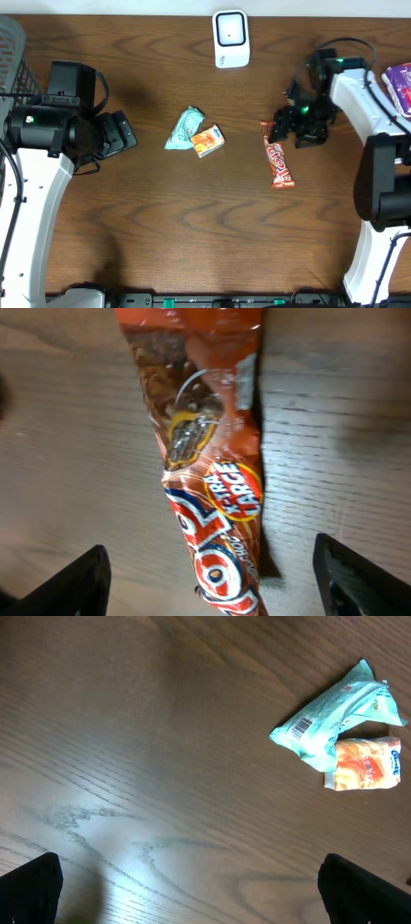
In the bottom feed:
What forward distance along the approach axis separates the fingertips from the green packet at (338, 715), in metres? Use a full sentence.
In the pointing direction, the distance still to close between the jaws and the green packet at (338, 715) is 0.192 metres.

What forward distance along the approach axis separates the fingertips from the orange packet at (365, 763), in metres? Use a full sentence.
In the pointing direction, the distance still to close between the jaws and the orange packet at (365, 763) is 0.193 metres.

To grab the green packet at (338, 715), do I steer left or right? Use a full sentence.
Aligning the TCP with the green packet at (338, 715) requires a shift to the right.

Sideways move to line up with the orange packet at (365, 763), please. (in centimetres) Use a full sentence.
To be in line with the orange packet at (365, 763), the fingertips should slide 18.4 centimetres to the right.

